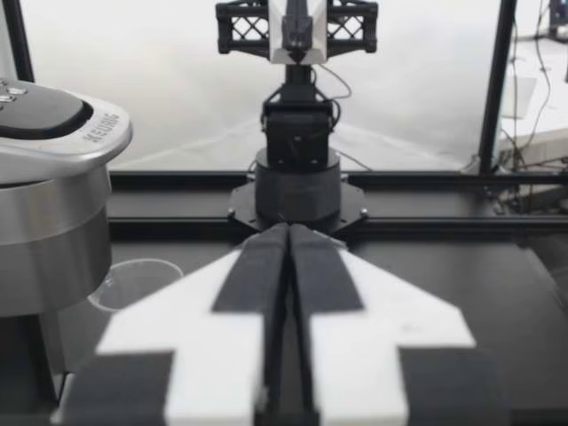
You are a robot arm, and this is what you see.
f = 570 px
What depth would a depth sensor at the camera report for the surface at column 79, row 209? In inches, please. Tell me briefly. -> About 12.8 in.
So how far away from us is the surface at column 196, row 132 in this picture? In inches, please. Tell me briefly. -> About 38.1 in from the camera.
how far away is the surface at column 425, row 18 from the camera in this shot
In inches, please. Tell me briefly. -> Looks like 34.9 in.
Could you estimate how far the surface at column 154, row 272 is from the camera? In inches, please. Tell me briefly. -> 23.8 in from the camera.
For the log: distance between the surface at column 173, row 33 and the surface at column 533, row 331? In inches, please. Tell me briefly. -> Approximately 26.6 in.
